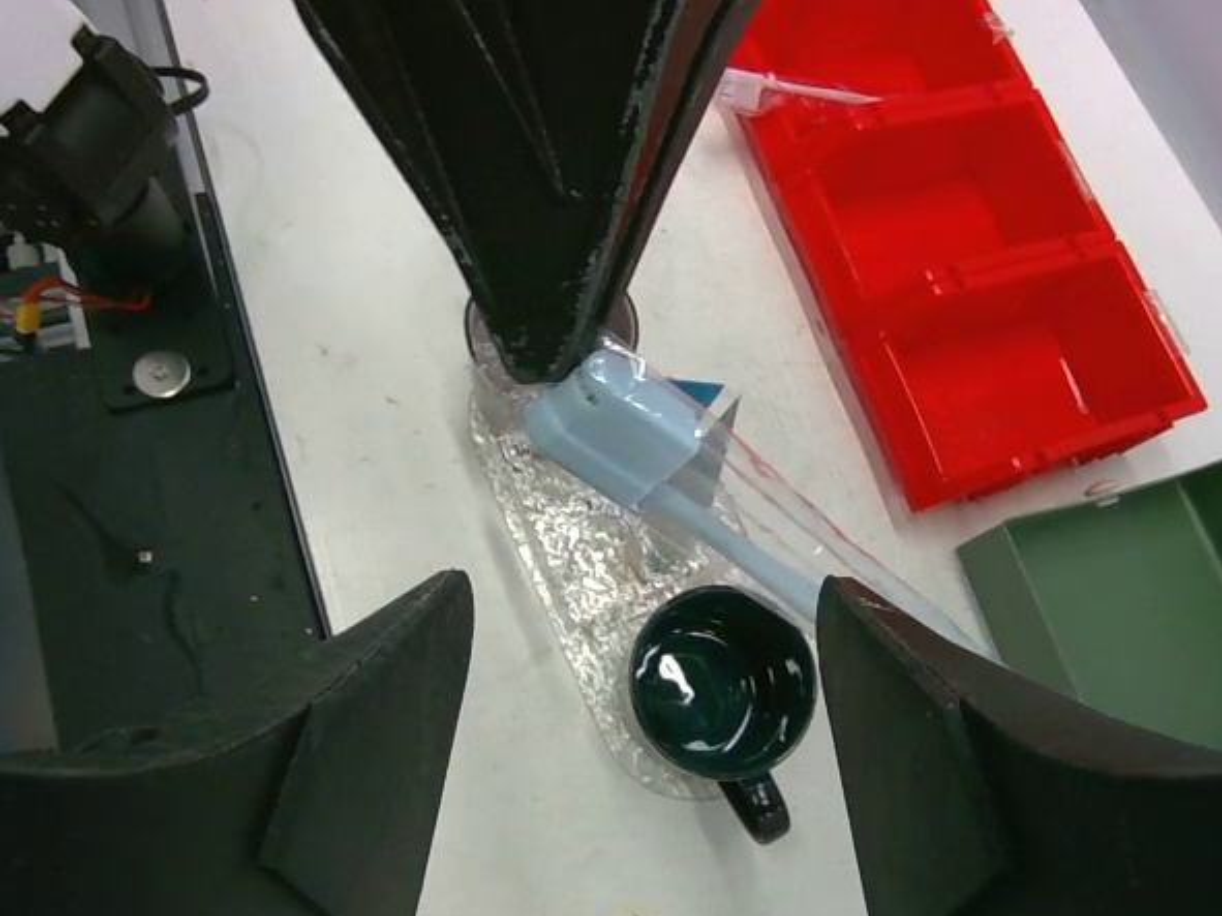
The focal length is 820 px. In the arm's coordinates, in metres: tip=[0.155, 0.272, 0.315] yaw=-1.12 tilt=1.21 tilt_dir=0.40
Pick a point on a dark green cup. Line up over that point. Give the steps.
Dark green cup: at (724, 681)
Spot straight below the gripper: (562, 715)
Gap right in the image ≈ 0.088 m
Gap up in the image ≈ 0.019 m
Image right, in the arm's axes = (cos(yaw), sin(yaw)) = (cos(-1.12), sin(-1.12)) = (0.436, -0.900)
Image up, in the arm's axes = (-sin(yaw), cos(yaw)) = (0.900, 0.436)
Move = gap right × image right + gap up × image up = 0.088 × (0.436, -0.900) + 0.019 × (0.900, 0.436) = (0.055, -0.071) m
Target = tip + move = (0.155, 0.272) + (0.055, -0.071) = (0.210, 0.201) m
Distance to move = √(0.055² + (-0.071)²) = 0.090 m
Lined up before the move (within 0.02 m)? 0.090 ≥ 0.02, so no
